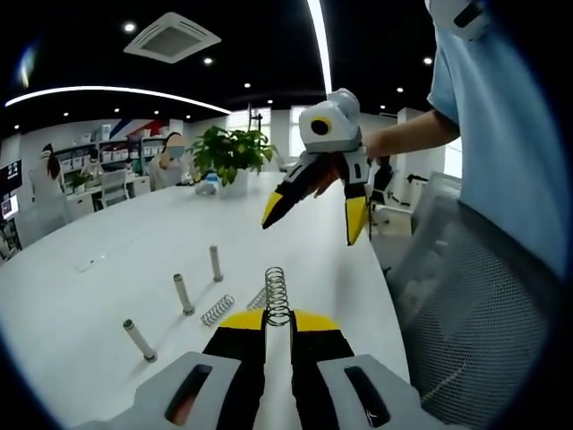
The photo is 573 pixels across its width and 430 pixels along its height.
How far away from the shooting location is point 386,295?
0.240 m

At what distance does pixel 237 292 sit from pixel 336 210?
490mm

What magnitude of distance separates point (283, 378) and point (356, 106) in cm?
31.4

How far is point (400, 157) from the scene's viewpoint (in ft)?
11.857

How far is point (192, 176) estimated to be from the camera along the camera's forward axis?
1.181 m

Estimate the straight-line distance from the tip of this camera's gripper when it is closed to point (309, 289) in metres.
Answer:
0.158

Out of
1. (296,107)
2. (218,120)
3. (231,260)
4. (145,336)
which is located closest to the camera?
(145,336)

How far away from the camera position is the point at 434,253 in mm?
208

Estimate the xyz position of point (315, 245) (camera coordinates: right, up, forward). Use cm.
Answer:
(7.4, -4.9, 40.2)

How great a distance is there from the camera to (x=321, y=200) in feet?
2.631

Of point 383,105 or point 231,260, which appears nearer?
point 231,260

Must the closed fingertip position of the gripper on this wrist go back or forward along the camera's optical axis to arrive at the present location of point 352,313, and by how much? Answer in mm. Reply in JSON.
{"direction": "forward", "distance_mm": 98}

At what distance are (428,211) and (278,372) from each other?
1.004 ft

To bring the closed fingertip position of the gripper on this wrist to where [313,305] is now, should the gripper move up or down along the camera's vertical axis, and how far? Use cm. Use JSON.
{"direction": "down", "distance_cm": 5.2}

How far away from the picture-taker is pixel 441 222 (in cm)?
20.5

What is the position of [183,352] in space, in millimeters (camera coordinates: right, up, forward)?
(-105, -139, 147)

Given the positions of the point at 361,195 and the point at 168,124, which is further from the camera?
the point at 168,124

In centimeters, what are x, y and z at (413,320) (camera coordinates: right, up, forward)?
(19.3, -14.3, 19.9)

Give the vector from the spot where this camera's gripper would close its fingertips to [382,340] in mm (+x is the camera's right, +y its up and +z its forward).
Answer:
(114, -79, 49)

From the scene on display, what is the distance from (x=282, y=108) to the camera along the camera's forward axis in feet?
16.696

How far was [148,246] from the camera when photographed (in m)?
0.363

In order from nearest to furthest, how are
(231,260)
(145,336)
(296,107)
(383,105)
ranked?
(145,336) → (231,260) → (383,105) → (296,107)

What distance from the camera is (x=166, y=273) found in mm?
278

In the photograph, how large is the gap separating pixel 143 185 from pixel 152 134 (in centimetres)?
356.0

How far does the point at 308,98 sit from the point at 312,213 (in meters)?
5.238

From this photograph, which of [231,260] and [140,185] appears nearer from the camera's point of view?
[231,260]

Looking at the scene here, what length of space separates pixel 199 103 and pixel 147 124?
6.272 ft
